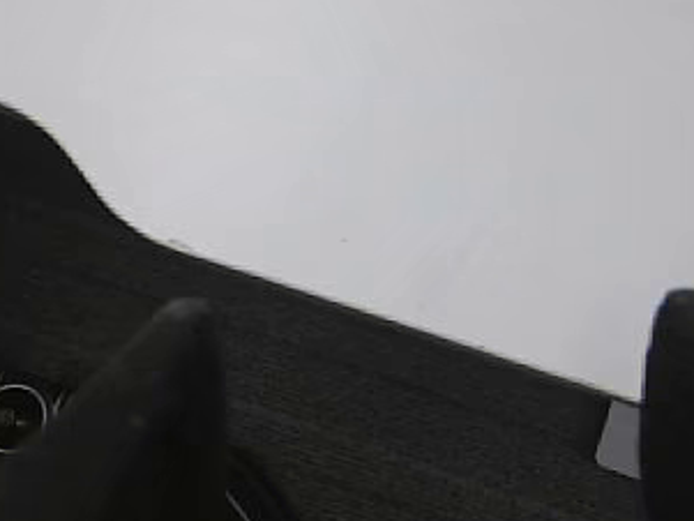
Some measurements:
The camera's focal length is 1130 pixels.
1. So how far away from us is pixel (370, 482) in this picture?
Depth: 102.7 centimeters.
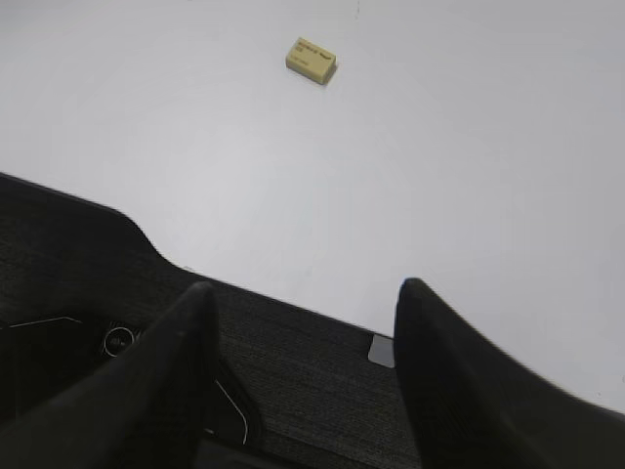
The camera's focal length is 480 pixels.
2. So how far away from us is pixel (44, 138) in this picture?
Depth: 33.7 centimeters.
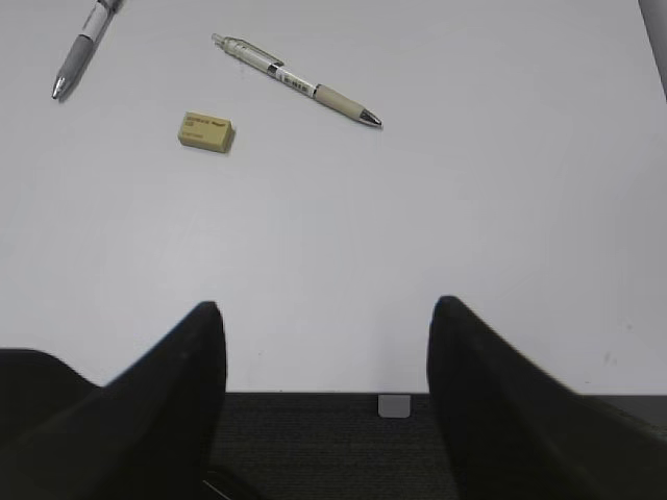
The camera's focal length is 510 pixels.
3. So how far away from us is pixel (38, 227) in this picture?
Depth: 33.5 centimeters.
